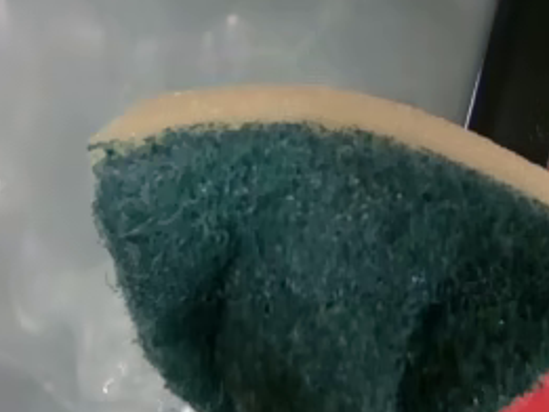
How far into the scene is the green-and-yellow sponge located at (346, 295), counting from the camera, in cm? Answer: Approximately 6.9 centimeters.
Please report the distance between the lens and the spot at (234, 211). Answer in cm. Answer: Approximately 6.9 centimeters.
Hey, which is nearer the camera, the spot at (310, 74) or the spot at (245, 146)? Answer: The spot at (245, 146).
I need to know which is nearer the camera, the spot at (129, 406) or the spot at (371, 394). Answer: The spot at (371, 394).
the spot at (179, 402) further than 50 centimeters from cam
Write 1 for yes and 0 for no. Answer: 0
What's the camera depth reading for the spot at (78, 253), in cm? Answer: Approximately 19.0 centimeters.
